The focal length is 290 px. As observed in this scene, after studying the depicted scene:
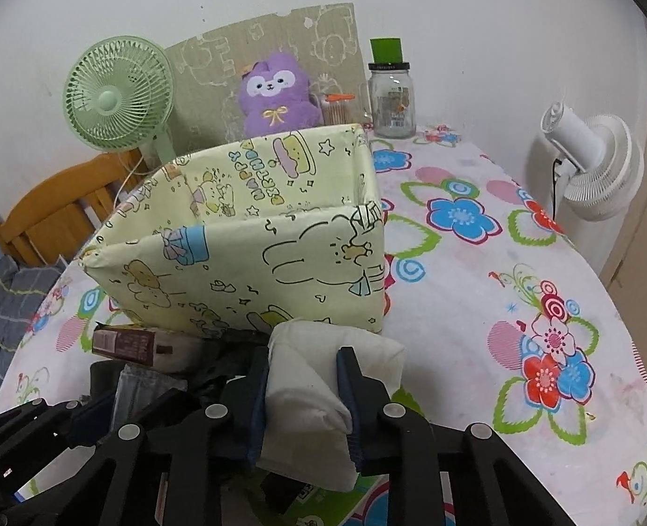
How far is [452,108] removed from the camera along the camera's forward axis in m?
0.547

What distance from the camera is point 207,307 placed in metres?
0.165

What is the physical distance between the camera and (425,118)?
56.7 centimetres

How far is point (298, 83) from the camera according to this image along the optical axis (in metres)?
0.453

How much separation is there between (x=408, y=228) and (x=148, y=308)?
0.231 metres

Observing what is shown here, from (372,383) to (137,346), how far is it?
0.135 meters

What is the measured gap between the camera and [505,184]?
12.51 inches

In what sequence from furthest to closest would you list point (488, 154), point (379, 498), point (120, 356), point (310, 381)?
point (488, 154)
point (120, 356)
point (379, 498)
point (310, 381)

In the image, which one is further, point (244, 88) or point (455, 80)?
point (455, 80)

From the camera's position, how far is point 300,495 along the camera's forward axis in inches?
3.81

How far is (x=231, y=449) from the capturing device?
0.199 feet

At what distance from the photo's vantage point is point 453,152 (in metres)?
0.404

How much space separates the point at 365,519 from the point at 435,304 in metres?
0.149

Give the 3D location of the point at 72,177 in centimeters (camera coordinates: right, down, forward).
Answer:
(-69.4, -26.1, 55.7)

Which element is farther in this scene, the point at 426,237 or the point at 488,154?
the point at 488,154

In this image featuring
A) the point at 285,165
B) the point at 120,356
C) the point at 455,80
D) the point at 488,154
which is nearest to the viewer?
the point at 120,356

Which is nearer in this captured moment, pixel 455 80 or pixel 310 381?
pixel 310 381

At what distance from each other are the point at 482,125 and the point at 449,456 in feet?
2.388

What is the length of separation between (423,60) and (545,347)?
593 mm

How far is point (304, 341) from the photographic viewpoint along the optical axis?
123mm

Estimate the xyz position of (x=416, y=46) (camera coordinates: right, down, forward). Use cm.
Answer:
(20.3, -45.8, 46.1)

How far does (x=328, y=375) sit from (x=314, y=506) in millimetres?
63

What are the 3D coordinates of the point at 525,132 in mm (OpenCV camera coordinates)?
(529, -346, 558)
